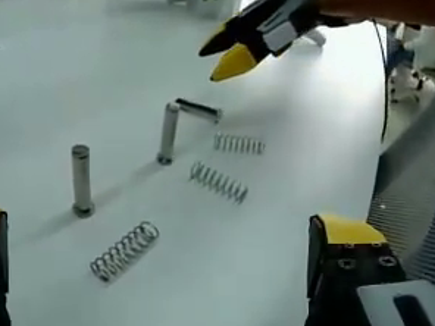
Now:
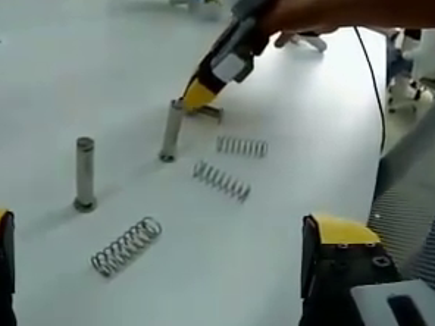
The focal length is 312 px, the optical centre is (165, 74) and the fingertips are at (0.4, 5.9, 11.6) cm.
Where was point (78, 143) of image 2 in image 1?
[73, 150]
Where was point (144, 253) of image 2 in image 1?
[142, 257]
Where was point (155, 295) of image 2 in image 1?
[152, 299]
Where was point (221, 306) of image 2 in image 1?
[217, 307]
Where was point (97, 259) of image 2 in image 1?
[96, 264]
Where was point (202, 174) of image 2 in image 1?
[199, 175]
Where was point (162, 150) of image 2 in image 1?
[160, 153]
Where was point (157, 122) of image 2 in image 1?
[154, 125]
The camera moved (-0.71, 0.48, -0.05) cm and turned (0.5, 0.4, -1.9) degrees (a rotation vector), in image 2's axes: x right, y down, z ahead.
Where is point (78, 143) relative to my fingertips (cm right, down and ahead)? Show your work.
Same point in image 1: (73, 150)
Lens distortion: too large to triangulate
Depth ~ 19.0 cm
Right of the camera ~ -5.6 cm
Down from the camera ~ 4.4 cm
Offset = (right, down, depth) - fingertips = (-5.6, 4.4, 19.0) - (0.4, 5.9, 11.6) = (-6.0, -1.5, 7.4) cm
Would the fingertips close on that exact spot? no
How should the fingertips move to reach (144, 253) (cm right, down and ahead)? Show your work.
Same point in image 1: (142, 257)
Lens distortion: too large to triangulate
Depth ~ 18.1 cm
Right of the camera ~ -1.4 cm
Down from the camera ~ 11.8 cm
Offset = (right, down, depth) - fingertips = (-1.4, 11.8, 18.1) - (0.4, 5.9, 11.6) = (-1.8, 5.9, 6.5) cm
Would the fingertips close on that exact spot? no
